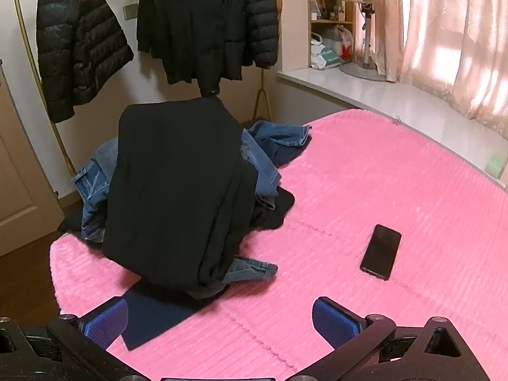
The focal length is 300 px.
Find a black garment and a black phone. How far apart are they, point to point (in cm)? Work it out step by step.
Black garment: pixel (176, 201), depth ≈ 53.5 cm
Black phone: pixel (380, 252), depth ≈ 63.3 cm
Offset across the image ≈ 48.4 cm
Depth offset = 63.3 - 53.5 = 9.8 cm
Distance = sqrt(offset across the image^2 + depth offset^2) = sqrt(48.4^2 + 9.8^2) = 49.4 cm
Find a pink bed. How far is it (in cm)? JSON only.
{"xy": [393, 177], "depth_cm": 81.9}
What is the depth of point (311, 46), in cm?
162.1
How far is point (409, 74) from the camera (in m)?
1.44
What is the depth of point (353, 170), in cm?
85.8
